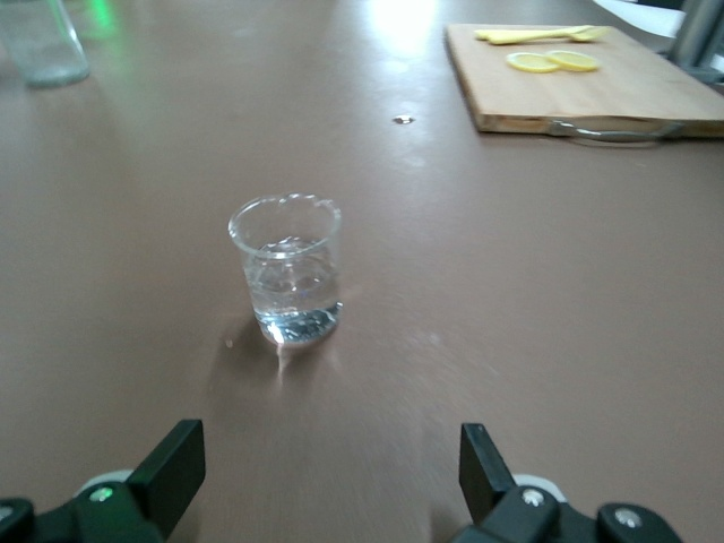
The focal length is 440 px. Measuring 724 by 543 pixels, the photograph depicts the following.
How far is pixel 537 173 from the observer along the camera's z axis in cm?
33.5

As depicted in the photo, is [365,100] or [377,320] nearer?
[377,320]

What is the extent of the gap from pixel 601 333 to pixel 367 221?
15.1cm

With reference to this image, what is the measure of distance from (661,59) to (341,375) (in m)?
0.551

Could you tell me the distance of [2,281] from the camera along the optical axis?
24.7cm

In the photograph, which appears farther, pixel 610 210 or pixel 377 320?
pixel 610 210

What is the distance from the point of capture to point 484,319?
224mm

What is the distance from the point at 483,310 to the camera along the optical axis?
8.97 inches

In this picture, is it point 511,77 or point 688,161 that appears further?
point 511,77

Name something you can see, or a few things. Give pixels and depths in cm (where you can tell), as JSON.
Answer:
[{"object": "wooden cutting board", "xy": [589, 95], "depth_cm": 41.5}, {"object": "tiny clear glass cup", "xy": [287, 284]}]

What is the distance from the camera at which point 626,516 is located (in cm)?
9.5

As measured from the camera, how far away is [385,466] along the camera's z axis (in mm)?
167

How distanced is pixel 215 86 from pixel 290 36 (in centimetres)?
21.2

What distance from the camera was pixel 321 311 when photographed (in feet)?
0.681

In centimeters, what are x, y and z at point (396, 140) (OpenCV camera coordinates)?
(2.8, -11.5, 37.9)

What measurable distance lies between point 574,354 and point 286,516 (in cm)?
14.6

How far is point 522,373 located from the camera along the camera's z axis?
0.199m

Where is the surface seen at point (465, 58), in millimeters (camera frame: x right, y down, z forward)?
(116, -248, 500)
